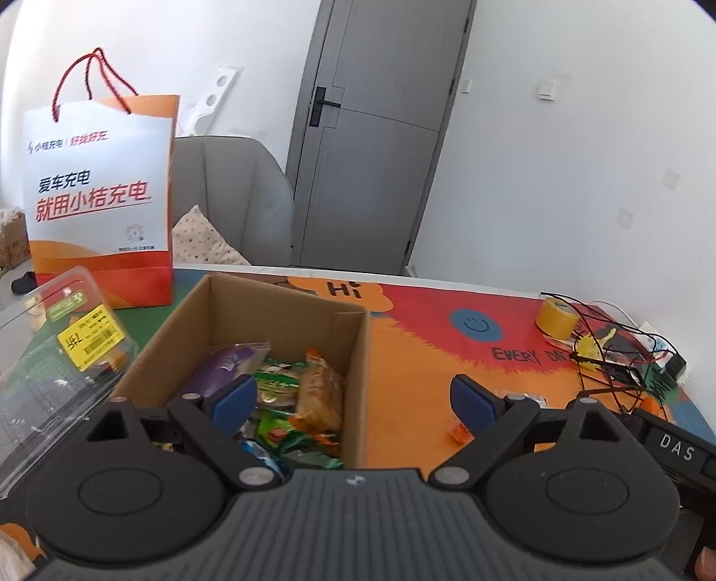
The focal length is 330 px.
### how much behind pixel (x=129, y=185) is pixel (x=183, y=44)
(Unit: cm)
90.1 cm

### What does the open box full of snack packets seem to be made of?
Cardboard

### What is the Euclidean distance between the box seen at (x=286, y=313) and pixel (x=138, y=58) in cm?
192.2 cm

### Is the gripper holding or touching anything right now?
No, its jaws are open and it doesn't seem to be holding anything.

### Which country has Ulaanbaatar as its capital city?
Mongolia

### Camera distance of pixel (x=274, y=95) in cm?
148.2 cm

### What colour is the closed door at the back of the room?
Grey

